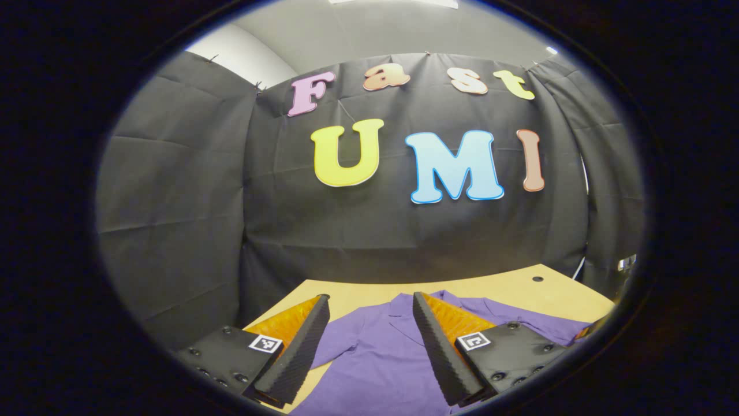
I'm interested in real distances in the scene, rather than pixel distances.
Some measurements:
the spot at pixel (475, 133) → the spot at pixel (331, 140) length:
709 mm
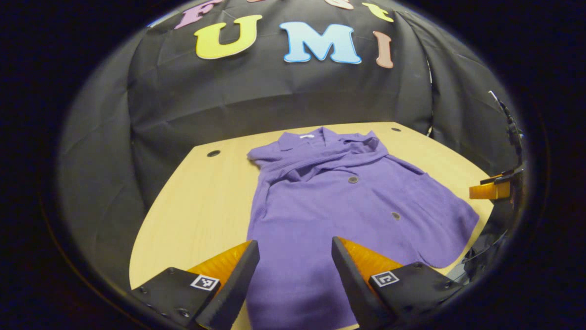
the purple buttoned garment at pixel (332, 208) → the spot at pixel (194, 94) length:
848 mm
